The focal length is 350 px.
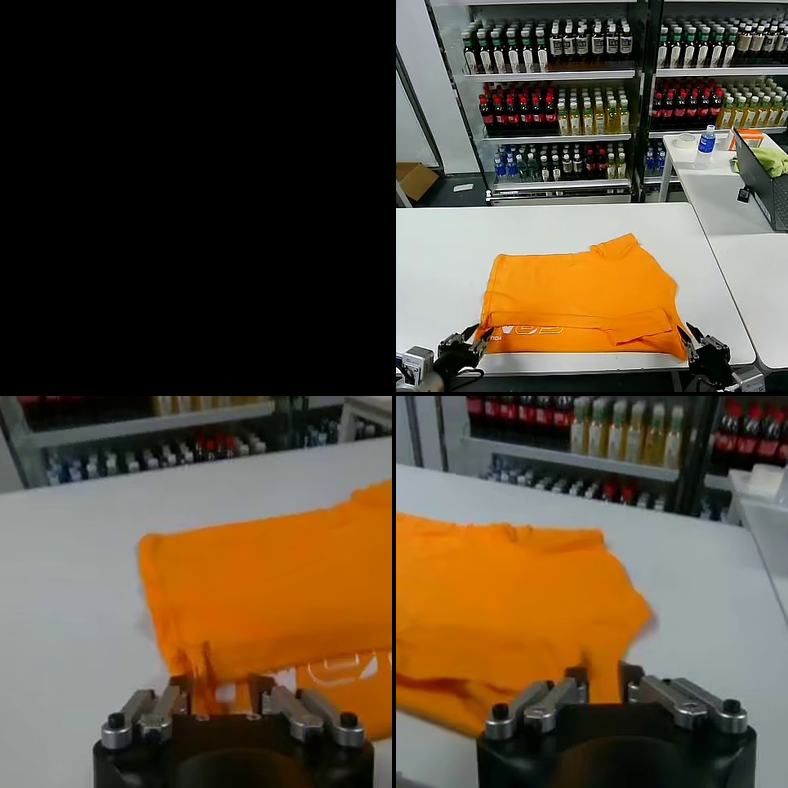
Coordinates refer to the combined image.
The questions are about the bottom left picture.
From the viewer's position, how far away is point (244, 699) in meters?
0.270

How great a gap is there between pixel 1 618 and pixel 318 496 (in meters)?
0.445

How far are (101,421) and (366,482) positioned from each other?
98.8 cm

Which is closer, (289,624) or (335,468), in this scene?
(289,624)

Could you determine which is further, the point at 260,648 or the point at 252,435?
the point at 252,435

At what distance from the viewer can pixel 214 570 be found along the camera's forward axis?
38.8 centimetres

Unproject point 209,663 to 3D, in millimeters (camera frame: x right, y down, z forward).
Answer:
(11, 59, 288)

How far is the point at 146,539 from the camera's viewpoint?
1.438 feet

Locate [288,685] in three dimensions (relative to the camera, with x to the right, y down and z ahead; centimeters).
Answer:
(7.2, 7.3, 27.4)

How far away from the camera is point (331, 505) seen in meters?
0.492

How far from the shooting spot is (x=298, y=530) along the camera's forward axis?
43.7 centimetres

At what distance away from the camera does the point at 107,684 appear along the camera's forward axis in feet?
0.948

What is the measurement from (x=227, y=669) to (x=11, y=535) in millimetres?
388

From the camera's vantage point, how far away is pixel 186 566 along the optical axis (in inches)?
15.54

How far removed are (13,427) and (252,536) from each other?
40.78 inches

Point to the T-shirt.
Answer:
(338,597)

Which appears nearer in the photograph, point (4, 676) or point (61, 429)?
point (4, 676)

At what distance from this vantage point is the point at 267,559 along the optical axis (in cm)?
39.7
